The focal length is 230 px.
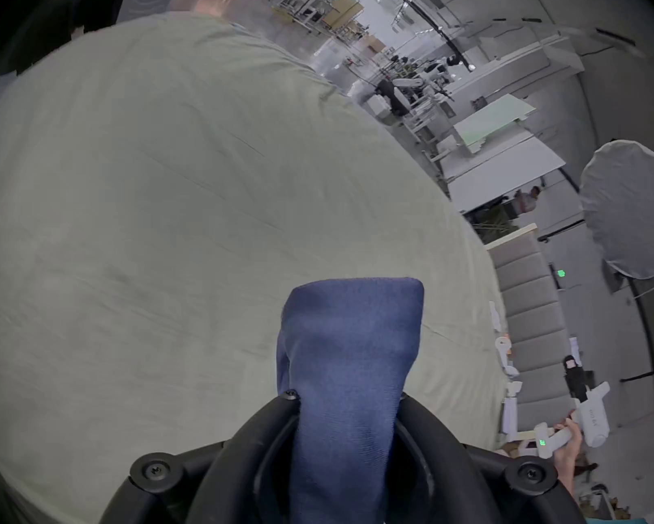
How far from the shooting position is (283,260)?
266mm

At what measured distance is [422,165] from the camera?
117.41 inches

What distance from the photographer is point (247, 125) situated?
1.039ft

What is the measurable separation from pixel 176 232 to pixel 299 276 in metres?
0.146

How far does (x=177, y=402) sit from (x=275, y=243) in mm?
196

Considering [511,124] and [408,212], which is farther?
[511,124]

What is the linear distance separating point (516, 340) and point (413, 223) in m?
1.010

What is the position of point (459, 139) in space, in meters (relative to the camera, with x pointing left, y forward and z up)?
(-2.276, 3.308, 2.246)

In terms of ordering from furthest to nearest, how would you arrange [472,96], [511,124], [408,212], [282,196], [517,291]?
[472,96] → [511,124] → [517,291] → [408,212] → [282,196]

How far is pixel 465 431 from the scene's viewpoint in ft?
1.218

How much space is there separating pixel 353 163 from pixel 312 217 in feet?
0.750

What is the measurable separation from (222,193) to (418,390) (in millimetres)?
403

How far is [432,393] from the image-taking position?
0.340 m

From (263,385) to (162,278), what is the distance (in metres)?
0.137

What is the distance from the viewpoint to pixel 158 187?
0.200m

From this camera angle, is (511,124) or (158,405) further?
(511,124)

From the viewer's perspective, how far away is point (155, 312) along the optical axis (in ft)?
0.530

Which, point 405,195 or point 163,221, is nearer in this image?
point 163,221

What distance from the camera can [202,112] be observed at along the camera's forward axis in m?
0.268

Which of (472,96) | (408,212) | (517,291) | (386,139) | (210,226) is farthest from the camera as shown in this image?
(472,96)

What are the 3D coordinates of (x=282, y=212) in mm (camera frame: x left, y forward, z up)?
(58, 294, 65)

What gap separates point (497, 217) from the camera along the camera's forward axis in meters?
3.794

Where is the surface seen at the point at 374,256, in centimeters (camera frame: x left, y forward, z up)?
(-7.9, 38.0, 1.0)
